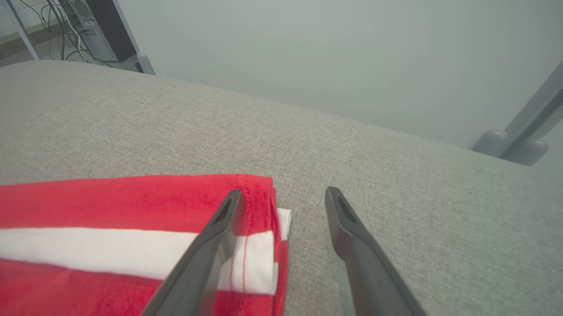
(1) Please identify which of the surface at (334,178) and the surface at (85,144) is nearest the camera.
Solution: The surface at (334,178).
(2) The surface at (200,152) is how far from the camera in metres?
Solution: Around 0.186 m.
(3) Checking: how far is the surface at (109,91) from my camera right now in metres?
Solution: Around 0.283 m.
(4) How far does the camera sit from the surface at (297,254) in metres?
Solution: Around 0.120 m.
